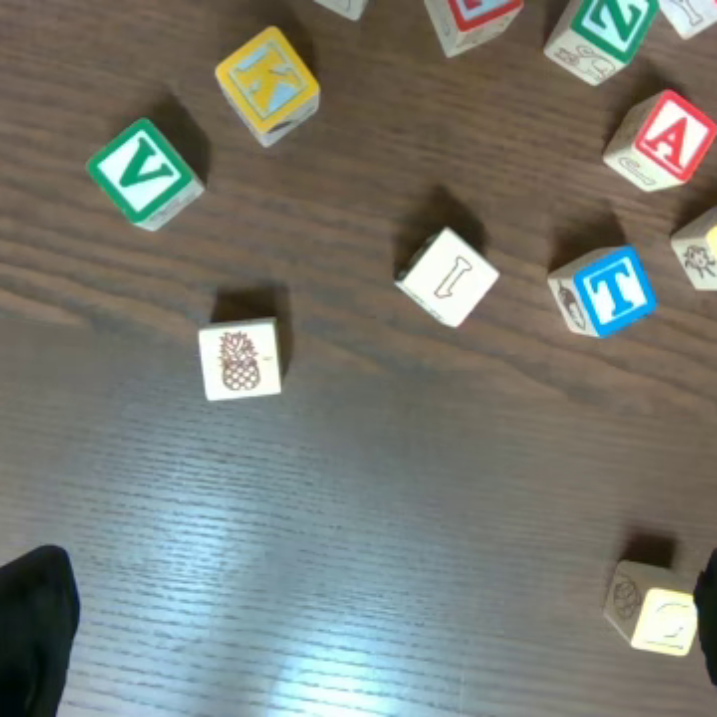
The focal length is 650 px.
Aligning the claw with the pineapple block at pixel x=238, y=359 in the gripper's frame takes 5.7 centimeters to the left and 4.3 centimeters down.
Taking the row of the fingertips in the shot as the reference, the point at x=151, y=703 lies below it.
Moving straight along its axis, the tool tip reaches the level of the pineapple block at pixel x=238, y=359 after 16.3 centimeters.
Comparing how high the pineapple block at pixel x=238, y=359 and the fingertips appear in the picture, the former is higher.
